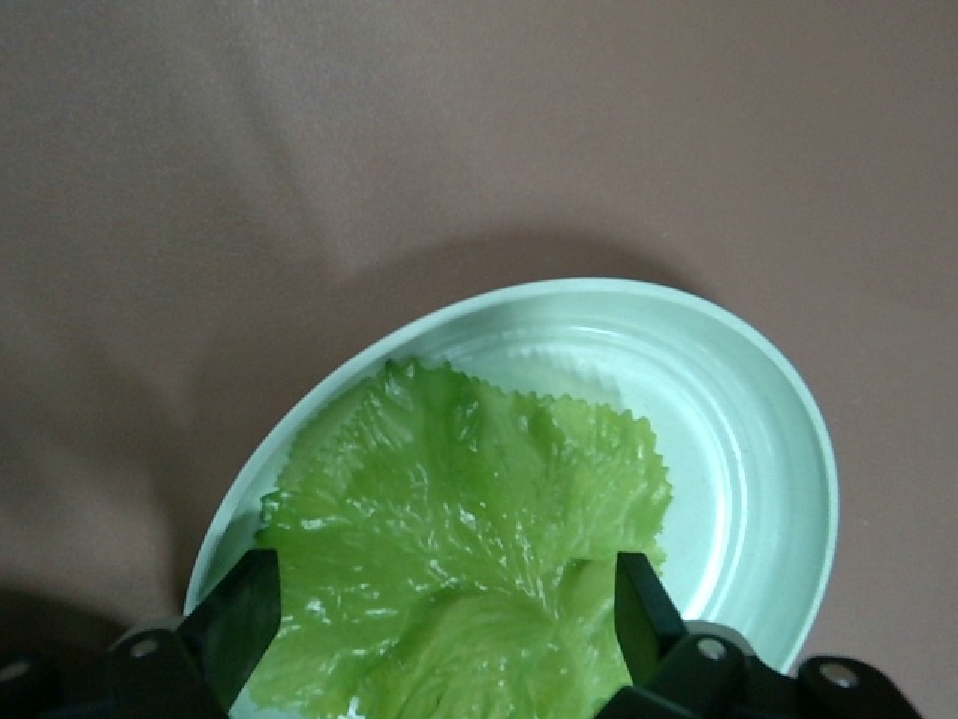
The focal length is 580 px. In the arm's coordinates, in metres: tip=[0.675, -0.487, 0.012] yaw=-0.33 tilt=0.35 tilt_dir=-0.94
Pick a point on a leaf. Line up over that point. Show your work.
Leaf: pixel (451, 569)
Spot straight below the gripper: (447, 585)
Gap right in the picture ≈ 0.000 m
Gap up in the picture ≈ 0.009 m
Picture right, in the arm's axes = (cos(yaw), sin(yaw)) = (cos(-0.33), sin(-0.33)) = (0.946, -0.324)
Picture up, in the arm's axes = (-sin(yaw), cos(yaw)) = (0.324, 0.946)
Move = gap right × picture right + gap up × picture up = 0.000 × (0.946, -0.324) + 0.009 × (0.324, 0.946) = (0.003, 0.009) m
Target = tip + move = (0.675, -0.487) + (0.003, 0.009) = (0.678, -0.478) m
Length of the move = √(0.003² + 0.009²) = 0.009 m
Lined up to begin with (within 0.02 m)? 0.009 < 0.02, so yes
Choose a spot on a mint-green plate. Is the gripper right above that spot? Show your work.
Mint-green plate: pixel (749, 435)
Spot straight below the gripper: (447, 585)
Gap right in the picture ≈ 0.101 m
Gap up in the picture ≈ 0.030 m
Picture right, in the arm's axes = (cos(yaw), sin(yaw)) = (cos(-0.33), sin(-0.33)) = (0.946, -0.324)
Picture up, in the arm's axes = (-sin(yaw), cos(yaw)) = (0.324, 0.946)
Move = gap right × picture right + gap up × picture up = 0.101 × (0.946, -0.324) + 0.030 × (0.324, 0.946) = (0.105, -0.004) m
Target = tip + move = (0.675, -0.487) + (0.105, -0.004) = (0.780, -0.491) m
Length of the move = √(0.105² + (-0.004)²) = 0.105 m
Lined up (within 0.02 m)? 0.105 ≥ 0.02, so no
